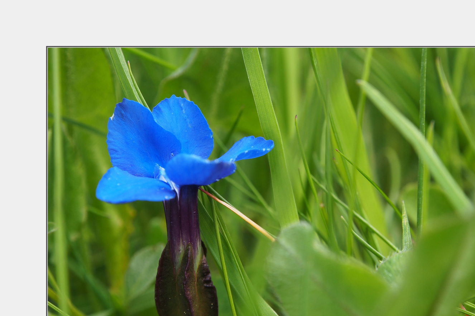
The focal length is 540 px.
I'd like the distance from the camera to the green grass blade located at (59, 193).
It's about 0.086 meters away.
how long is the thing, the blue petal located at (131, 188)
It's 0.011 meters long.
Tell me the distance from the camera to the blue petal located at (131, 188).
Looks like 0.074 meters.
